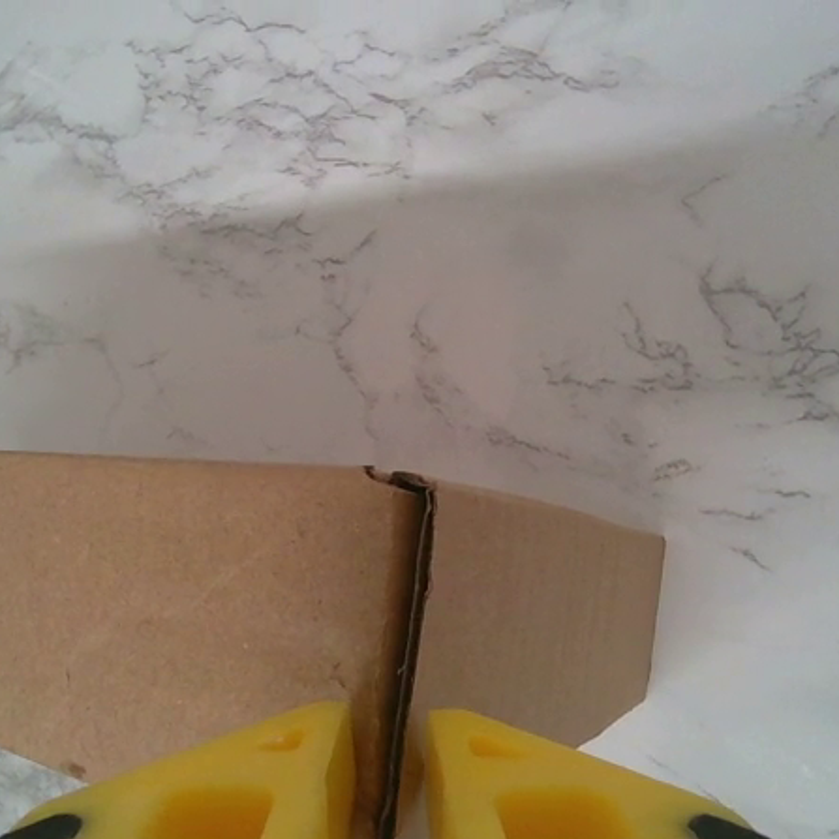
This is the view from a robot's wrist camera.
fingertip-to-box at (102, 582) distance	5.4 cm
